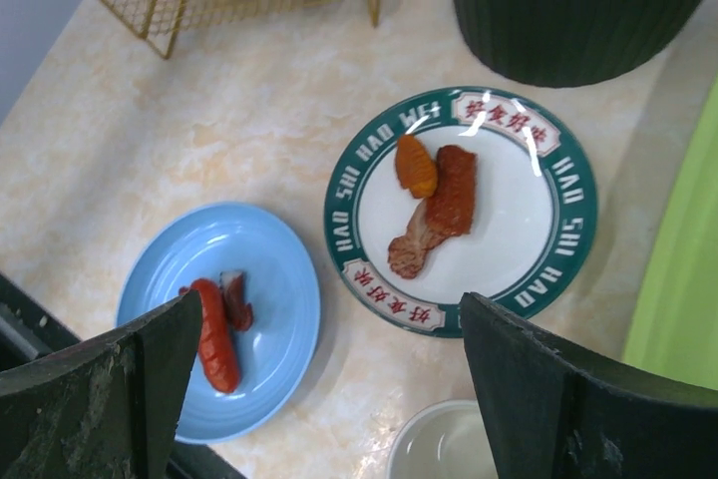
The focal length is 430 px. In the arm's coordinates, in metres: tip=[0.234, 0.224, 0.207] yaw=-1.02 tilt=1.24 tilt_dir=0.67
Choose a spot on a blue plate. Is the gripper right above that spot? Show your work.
Blue plate: at (227, 237)
Spot straight below the gripper: (416, 354)
Offset right in the image: about -0.164 m
Offset up in the image: about 0.109 m
Image right, in the arm's axes = (cos(yaw), sin(yaw)) = (cos(-1.02), sin(-1.02)) = (0.523, -0.852)
Image up, in the arm's axes = (-sin(yaw), cos(yaw)) = (0.852, 0.523)
Move = offset right * image right + offset up * image up = -0.164 * (0.523, -0.852) + 0.109 * (0.852, 0.523) = (0.007, 0.197) m
New position = tip + move = (0.234, 0.224) + (0.007, 0.197) = (0.241, 0.421) m
Length of the move = sqrt(0.007^2 + 0.197^2) = 0.197 m
Lined up (within 0.02 m)? 0.197 >= 0.02, so no
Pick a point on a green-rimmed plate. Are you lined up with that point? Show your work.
Green-rimmed plate: at (513, 261)
Spot straight below the gripper: (416, 354)
Offset right in the image: about 0.076 m
Offset up in the image: about 0.062 m
Image right, in the arm's axes = (cos(yaw), sin(yaw)) = (cos(-1.02), sin(-1.02)) = (0.523, -0.852)
Image up, in the arm's axes = (-sin(yaw), cos(yaw)) = (0.852, 0.523)
Move = offset right * image right + offset up * image up = 0.076 * (0.523, -0.852) + 0.062 * (0.852, 0.523) = (0.093, -0.032) m
New position = tip + move = (0.234, 0.224) + (0.093, -0.032) = (0.327, 0.192) m
Length of the move = sqrt(0.093^2 + (-0.032)^2) = 0.098 m
Lined up (within 0.02 m)? 0.098 >= 0.02, so no
